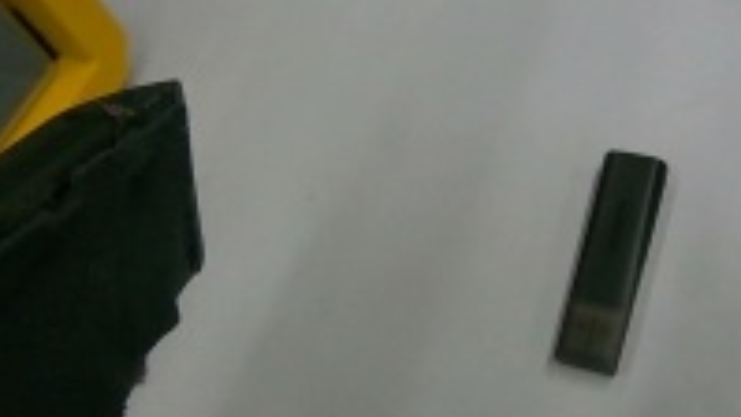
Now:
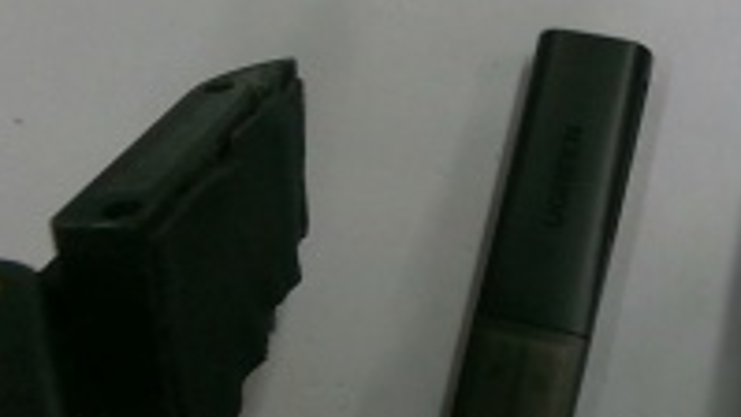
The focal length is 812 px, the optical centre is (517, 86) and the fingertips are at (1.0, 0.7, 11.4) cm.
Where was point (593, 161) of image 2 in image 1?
[634, 219]
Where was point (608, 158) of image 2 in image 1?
[642, 218]
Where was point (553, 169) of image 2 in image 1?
[611, 224]
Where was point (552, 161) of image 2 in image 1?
[611, 220]
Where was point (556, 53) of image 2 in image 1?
[614, 163]
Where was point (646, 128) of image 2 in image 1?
[664, 207]
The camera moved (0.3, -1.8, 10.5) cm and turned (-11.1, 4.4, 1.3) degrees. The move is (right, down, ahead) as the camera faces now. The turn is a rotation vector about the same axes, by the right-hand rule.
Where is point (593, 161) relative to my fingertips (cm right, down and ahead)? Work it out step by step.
Same point in image 1: (634, 219)
Lens distortion: small
Without the rotation = (634, 219) rotated by (11.1, -4.4, -1.3) degrees = (571, 58)
Shift in y = 58 - 161 = -103 px
Pixels from centre = 58 - 86 = -28 px
Depth = (focal length * move down - pixels from centre * move ahead) / shift = (812 * (-1.8) - (-28) * 10.5) / (-103) = (-1461.6 - (-294)) / (-103) = -1167.6 / (-103) = 11.3 cm
Right of the camera = (x - centre x) * depth / focal length = (593 - 517) * 11.3 / 812 = 1.1 cm
Down from the camera = (y - centre y) * depth / focal length = (161 - 86) * 11.3 / 812 = 1.0 cm
From the fingertips = (right, down, depth) - fingertips = (1.1, 1.0, 11.3) - (1.0, 0.7, 11.4) = (0.1, 0.3, -0.1) cm
Is that point where the fingertips would close? yes
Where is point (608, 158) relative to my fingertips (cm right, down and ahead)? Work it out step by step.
Same point in image 1: (642, 218)
Lens distortion: small
Without the rotation = (642, 218) rotated by (11.1, -4.4, -1.3) degrees = (579, 57)
Shift in y = 57 - 158 = -101 px
Pixels from centre = 57 - 86 = -29 px
Depth = (focal length * move down - pixels from centre * move ahead) / shift = (812 * (-1.8) - (-29) * 10.5) / (-101) = (-1461.6 - (-304.5)) / (-101) = -1157.1 / (-101) = 11.5 cm
Right of the camera = (x - centre x) * depth / focal length = (608 - 517) * 11.5 / 812 = 1.3 cm
Down from the camera = (y - centre y) * depth / focal length = (158 - 86) * 11.5 / 812 = 1.0 cm
From the fingertips = (right, down, depth) - fingertips = (1.3, 1.0, 11.5) - (1.0, 0.7, 11.4) = (0.3, 0.3, 0.1) cm
Is that point where the fingertips would close? yes
